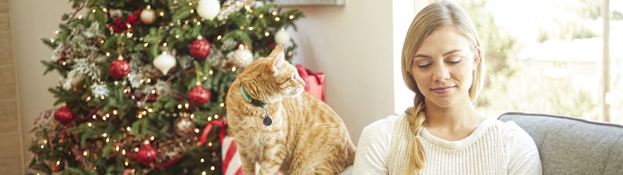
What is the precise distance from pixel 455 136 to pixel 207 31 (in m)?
1.94

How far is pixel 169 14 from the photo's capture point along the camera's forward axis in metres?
3.25

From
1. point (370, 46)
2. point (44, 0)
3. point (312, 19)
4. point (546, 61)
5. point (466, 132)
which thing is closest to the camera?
point (466, 132)

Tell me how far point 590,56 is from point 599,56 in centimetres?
4

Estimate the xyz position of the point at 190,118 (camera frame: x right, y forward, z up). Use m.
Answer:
(-0.62, 3.24, -0.16)

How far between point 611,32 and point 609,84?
18cm

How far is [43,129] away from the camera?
3.64 meters

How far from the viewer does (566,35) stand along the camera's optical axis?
2279 mm

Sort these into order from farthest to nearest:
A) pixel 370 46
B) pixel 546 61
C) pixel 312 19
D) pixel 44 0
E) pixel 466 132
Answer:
pixel 44 0
pixel 312 19
pixel 370 46
pixel 546 61
pixel 466 132

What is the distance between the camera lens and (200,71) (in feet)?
10.4

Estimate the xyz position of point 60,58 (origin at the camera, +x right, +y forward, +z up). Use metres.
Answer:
(-1.36, 3.43, 0.16)

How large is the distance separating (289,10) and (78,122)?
4.37 feet

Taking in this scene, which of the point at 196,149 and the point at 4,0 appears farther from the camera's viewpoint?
the point at 4,0

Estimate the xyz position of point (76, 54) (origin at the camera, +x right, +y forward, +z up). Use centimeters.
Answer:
(-126, 340, 18)

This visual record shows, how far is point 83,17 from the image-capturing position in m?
3.39

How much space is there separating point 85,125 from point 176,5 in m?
0.79

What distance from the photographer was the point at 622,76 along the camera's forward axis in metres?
2.09

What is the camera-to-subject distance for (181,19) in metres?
3.20

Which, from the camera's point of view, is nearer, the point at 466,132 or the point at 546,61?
the point at 466,132

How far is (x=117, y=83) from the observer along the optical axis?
10.4 ft

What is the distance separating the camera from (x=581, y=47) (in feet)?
7.30

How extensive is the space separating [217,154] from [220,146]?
7 centimetres

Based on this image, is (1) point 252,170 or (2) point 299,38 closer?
(1) point 252,170
